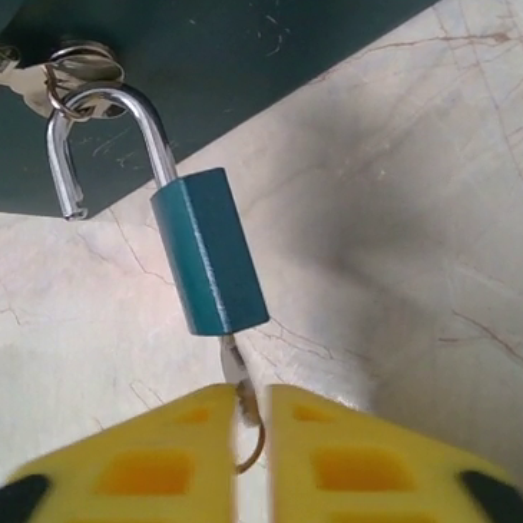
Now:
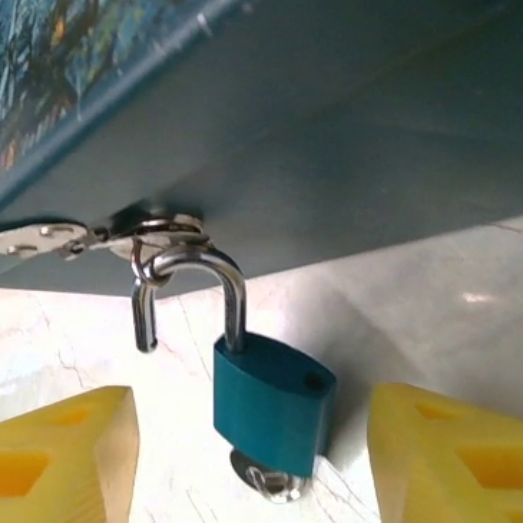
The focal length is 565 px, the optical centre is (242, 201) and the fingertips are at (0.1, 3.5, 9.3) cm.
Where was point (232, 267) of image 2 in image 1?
[148, 102]
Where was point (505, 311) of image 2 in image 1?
[406, 117]
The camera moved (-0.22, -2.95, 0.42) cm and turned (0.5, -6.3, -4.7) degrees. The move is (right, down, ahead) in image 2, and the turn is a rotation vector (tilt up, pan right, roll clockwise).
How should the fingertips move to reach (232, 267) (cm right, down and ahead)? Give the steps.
In image 1: (148, 102)
Lens distortion: small
With the camera's turn undone = (148, 102) rotated by (-0.5, 6.3, 4.7) degrees = (219, 103)
Parallax in y = 103 - 267 = -164 px
Pixels from centre = 103 - 201 = -98 px
Depth = (focal length × move down - pixels from centre × move ahead) / parallax = (565 × (-2.95) - (-98) × 0.42) / (-164) = (-1666.75 - (-41.16)) / (-164) = -1625.59 / (-164) = 9.9 cm
Right of the camera = (x - centre x) × depth / focal length = (232 - 242) × 9.9 / 565 = -0.2 cm
Down from the camera = (y - centre y) × depth / focal length = (267 - 201) × 9.9 / 565 = 1.2 cm
From the fingertips = (right, down, depth) - fingertips = (-0.2, 1.2, 9.9) - (0.1, 3.5, 9.3) = (-0.3, -2.3, 0.6) cm
Between the fingers? no
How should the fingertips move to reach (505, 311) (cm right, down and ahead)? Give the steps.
In image 1: (406, 117)
Lens distortion: small
With the camera's turn undone = (406, 117) rotated by (-0.5, 6.3, 4.7) degrees = (482, 136)
Parallax in y = 136 - 311 = -175 px
Pixels from centre = 136 - 201 = -65 px
Depth = (focal length × move down - pixels from centre × move ahead) / parallax = (565 × (-2.95) - (-65) × 0.42) / (-175) = (-1666.75 - (-27.3)) / (-175) = -1639.45 / (-175) = 9.4 cm
Right of the camera = (x - centre x) × depth / focal length = (505 - 242) × 9.4 / 565 = 4.4 cm
Down from the camera = (y - centre y) × depth / focal length = (311 - 201) × 9.4 / 565 = 1.8 cm
From the fingertips = (right, down, depth) - fingertips = (4.4, 1.8, 9.4) - (0.1, 3.5, 9.3) = (4.3, -1.7, 0.1) cm
Between the fingers? maybe
